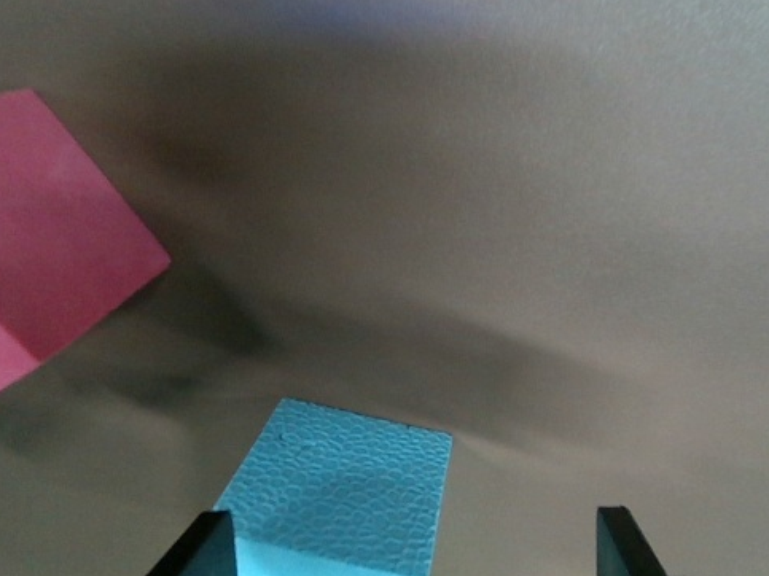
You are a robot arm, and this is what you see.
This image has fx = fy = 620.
> To point the jaws dead-on at the sky blue block at x=335, y=495, how much should they move horizontally and vertically in the end effector's frame?
(A) right by 2 centimeters, up by 0 centimeters (B) left by 2 centimeters, up by 0 centimeters
B
> Could you estimate how far the pink block at x=48, y=250 is from the fingertips of the gripper?
(A) 22 centimeters (B) 11 centimeters (C) 6 centimeters
B
> i need the depth for the sky blue block at x=335, y=495
(A) 17 centimeters (B) 11 centimeters
A
